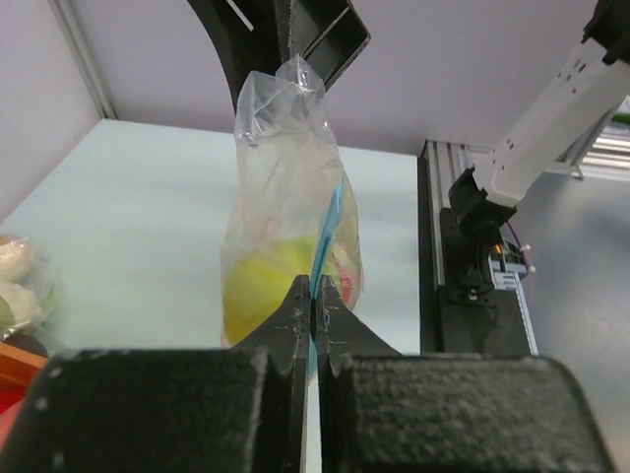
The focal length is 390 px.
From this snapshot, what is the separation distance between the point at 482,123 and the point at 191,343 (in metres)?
0.691

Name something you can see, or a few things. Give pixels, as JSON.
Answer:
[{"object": "zip-top bag", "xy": [285, 187]}]

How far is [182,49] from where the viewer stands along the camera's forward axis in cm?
75.0

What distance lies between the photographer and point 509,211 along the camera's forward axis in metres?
0.506

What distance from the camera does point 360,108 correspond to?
79.6 centimetres

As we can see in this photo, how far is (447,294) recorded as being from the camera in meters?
0.573

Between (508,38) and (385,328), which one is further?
(508,38)

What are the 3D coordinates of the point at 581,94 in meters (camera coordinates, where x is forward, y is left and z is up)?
(0.379, -0.262, 0.145)

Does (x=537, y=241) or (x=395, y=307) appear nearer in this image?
(x=395, y=307)

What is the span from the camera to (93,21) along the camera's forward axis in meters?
0.728

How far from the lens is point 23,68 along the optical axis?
0.655m

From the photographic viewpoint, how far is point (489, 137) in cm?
81.0

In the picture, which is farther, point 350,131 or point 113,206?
point 350,131

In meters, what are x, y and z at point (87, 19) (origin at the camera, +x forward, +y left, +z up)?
(0.727, 0.442, 0.421)

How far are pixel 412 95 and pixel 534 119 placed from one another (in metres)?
0.369

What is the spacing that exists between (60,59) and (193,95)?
0.809 feet

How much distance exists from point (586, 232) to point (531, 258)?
0.136 m

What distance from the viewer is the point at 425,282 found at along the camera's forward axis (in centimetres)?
60.1
